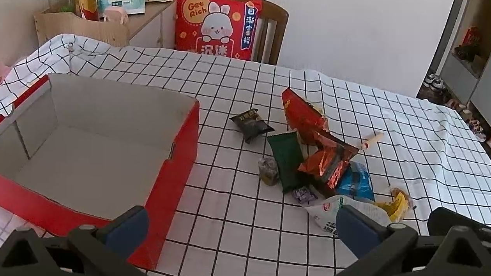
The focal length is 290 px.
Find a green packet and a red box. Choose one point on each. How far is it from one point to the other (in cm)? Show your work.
Green packet: at (285, 147), depth ≈ 43.8 cm
Red box: at (82, 150), depth ≈ 42.5 cm
Offset across the image ≈ 32.6 cm
Depth offset = 43.8 - 42.5 = 1.3 cm
Straight-line distance = √(offset across the image² + depth offset²) = √(32.6² + 1.3²) = 32.6 cm
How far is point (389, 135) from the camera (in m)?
0.57
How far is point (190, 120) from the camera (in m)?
0.37
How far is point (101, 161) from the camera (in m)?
0.42
